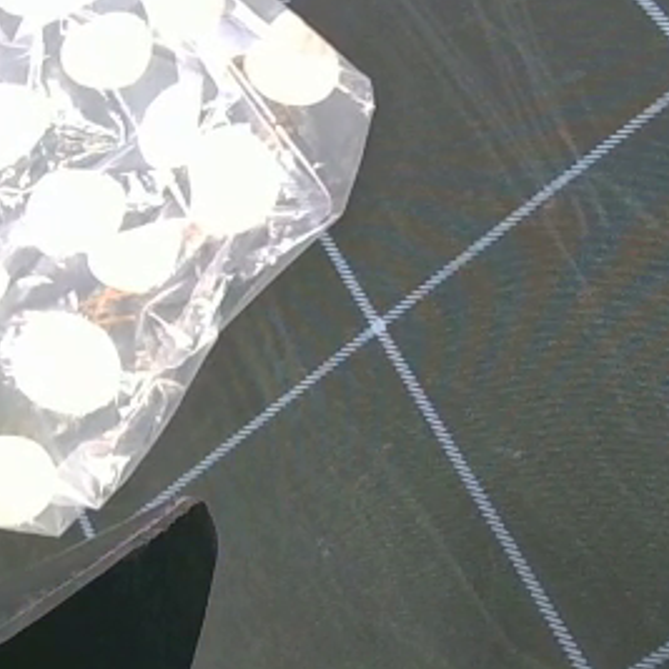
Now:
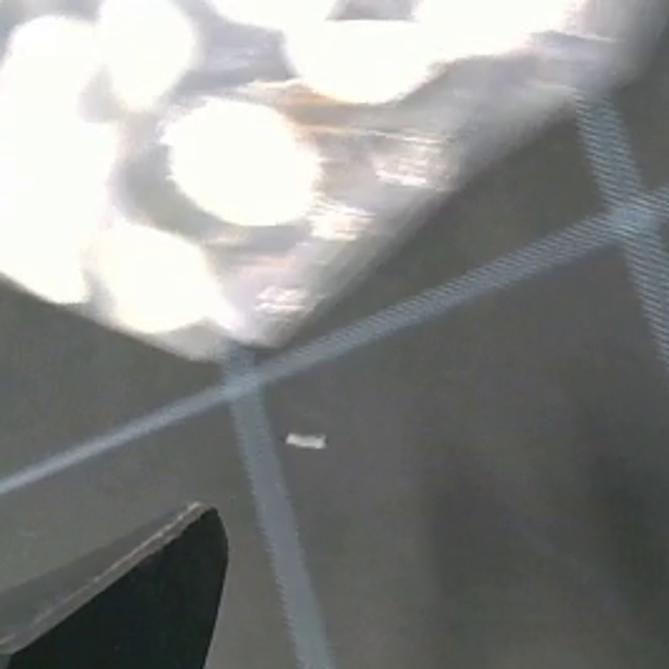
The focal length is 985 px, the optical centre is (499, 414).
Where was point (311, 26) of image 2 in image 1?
[106, 240]
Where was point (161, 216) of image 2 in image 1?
[7, 425]
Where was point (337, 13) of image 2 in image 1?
[123, 225]
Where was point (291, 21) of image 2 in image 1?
[89, 242]
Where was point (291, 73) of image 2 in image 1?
[95, 281]
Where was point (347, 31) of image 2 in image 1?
[131, 237]
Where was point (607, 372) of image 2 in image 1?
[384, 455]
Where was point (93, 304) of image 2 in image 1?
out of view
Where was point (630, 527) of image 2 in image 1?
[427, 581]
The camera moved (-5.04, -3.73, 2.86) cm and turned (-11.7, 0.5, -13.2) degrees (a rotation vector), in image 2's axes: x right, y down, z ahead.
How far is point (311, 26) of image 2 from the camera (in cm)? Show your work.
In image 1: (106, 240)
Lens distortion: small
Corrected for the turn = (106, 240) rotated by (11.7, -0.5, 13.2) degrees = (146, -73)
Shift in x = 146 - 311 = -165 px
Pixels from centre = 146 - 499 = -353 px
Depth = (focal length · move right - pixels from centre · move ahead) / shift = (985 · (-5.04) - (-353) · 2.86) / (-165) = (-4964.4 - (-1009.58)) / (-165) = -3954.82 / (-165) = 24.0 cm
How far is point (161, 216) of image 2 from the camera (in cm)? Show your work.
In image 1: (7, 425)
Lens distortion: small
Corrected for the turn = (7, 425) rotated by (11.7, -0.5, 13.2) degrees = (15, 104)
Shift in x = 15 - 161 = -146 px
Pixels from centre = 15 - 499 = -484 px
Depth = (focal length · move right - pixels from centre · move ahead) / shift = (985 · (-5.04) - (-484) · 2.86) / (-146) = (-4964.4 - (-1384.24)) / (-146) = -3580.16 / (-146) = 24.5 cm
